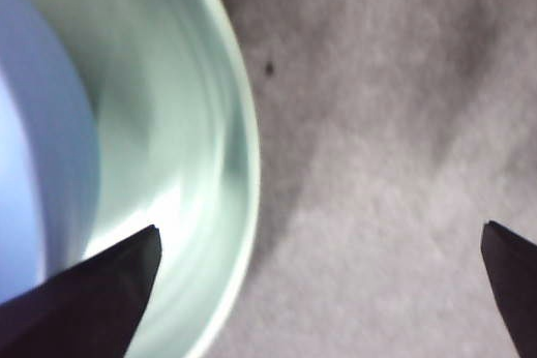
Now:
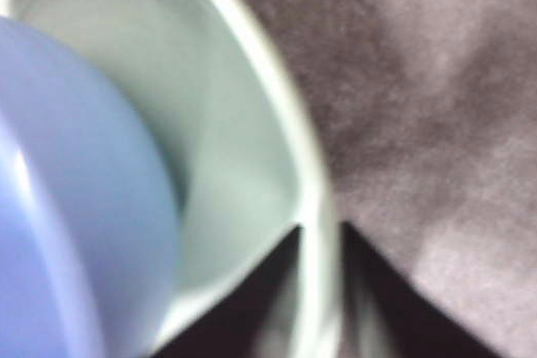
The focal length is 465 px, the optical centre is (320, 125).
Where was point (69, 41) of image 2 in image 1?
out of view
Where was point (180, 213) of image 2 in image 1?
out of view
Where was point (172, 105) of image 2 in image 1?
out of view
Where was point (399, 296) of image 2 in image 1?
on the gripper
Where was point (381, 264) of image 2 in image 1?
on the gripper
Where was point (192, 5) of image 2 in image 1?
out of view
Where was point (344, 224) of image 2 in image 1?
on the gripper
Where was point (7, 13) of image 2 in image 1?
out of view
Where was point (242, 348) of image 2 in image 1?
on the gripper
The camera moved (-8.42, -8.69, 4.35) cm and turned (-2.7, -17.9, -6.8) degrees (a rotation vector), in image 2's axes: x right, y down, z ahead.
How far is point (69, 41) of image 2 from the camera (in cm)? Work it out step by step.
Same point in image 1: out of view, so can't triangulate
Depth ~ 14.6 cm
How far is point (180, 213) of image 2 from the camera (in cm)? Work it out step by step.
Same point in image 1: out of view, so can't triangulate
Depth ~ 14.2 cm
